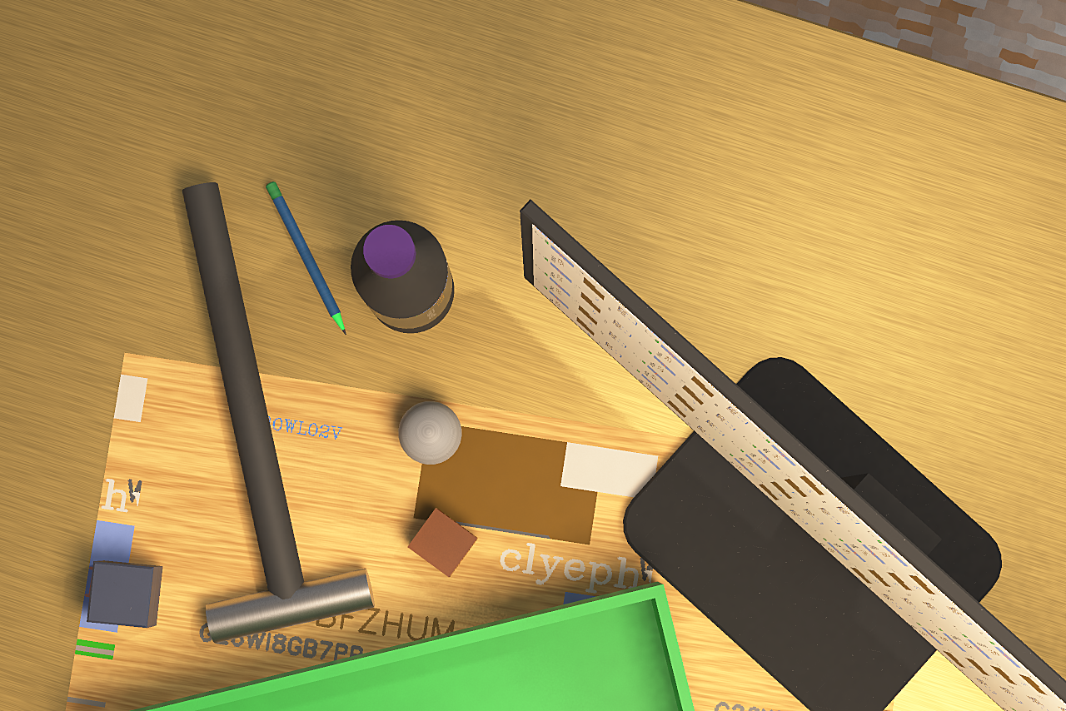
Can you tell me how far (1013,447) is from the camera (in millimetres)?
1587

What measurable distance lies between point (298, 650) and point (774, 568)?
1.072 ft

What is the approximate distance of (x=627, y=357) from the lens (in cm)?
140.7

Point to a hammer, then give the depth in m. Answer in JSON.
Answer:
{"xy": [256, 453], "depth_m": 1.562}

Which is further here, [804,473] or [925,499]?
[925,499]

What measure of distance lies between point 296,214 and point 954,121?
458mm

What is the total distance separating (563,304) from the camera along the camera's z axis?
1435 mm

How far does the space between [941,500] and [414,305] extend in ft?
1.29

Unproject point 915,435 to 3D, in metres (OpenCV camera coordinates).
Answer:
(0.261, 0.055, 1.588)

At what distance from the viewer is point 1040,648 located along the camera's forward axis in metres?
1.58

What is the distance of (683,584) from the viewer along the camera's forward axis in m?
1.57

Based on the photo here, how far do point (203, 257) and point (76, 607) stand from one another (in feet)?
0.83

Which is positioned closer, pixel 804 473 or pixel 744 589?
pixel 804 473

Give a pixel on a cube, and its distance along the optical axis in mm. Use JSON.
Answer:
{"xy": [124, 594], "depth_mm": 1541}

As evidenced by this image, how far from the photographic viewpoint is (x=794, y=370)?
158.1 cm

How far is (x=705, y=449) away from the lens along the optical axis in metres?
1.58

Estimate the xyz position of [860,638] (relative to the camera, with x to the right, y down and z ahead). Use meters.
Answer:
(0.221, 0.191, 1.567)

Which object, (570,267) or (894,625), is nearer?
(570,267)

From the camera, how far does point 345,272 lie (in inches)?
62.89
